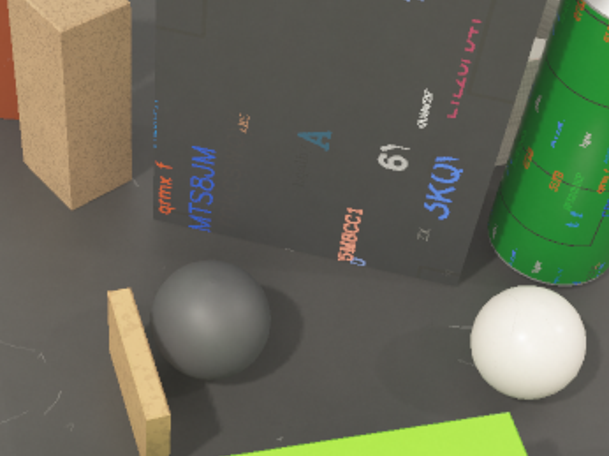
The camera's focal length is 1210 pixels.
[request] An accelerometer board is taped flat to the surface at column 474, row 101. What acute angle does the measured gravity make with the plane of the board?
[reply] 0 degrees
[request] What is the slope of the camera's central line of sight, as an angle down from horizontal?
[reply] 47 degrees
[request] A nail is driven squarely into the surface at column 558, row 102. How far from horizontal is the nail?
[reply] 0 degrees
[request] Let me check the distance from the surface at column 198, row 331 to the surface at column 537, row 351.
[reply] 4.6 in
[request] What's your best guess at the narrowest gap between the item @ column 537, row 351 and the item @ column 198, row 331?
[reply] 2.9 in
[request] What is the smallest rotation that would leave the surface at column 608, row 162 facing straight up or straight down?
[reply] 90 degrees
